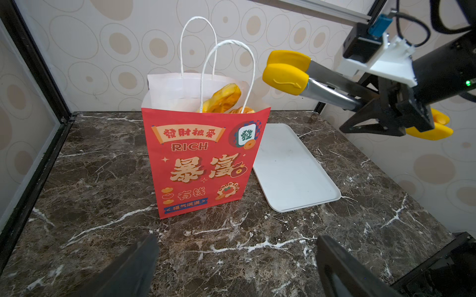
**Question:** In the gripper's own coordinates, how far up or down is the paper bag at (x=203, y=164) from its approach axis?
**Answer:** 90 mm down

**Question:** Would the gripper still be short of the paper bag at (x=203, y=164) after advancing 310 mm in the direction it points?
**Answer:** No

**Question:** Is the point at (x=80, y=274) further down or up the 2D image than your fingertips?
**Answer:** Down

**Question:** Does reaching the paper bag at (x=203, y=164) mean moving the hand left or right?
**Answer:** Left

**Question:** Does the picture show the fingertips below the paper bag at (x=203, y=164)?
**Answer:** Yes

